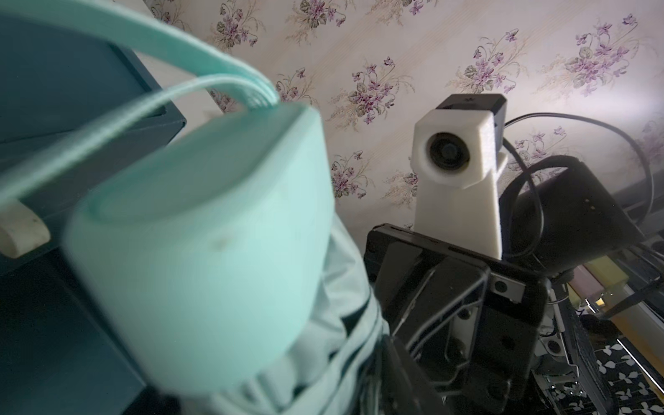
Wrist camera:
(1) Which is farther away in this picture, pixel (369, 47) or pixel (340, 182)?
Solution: Pixel (340, 182).
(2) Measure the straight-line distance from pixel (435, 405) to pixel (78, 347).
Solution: ~0.328 m.
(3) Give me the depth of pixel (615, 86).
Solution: ~0.585 m.
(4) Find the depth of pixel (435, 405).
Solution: ~0.069 m.
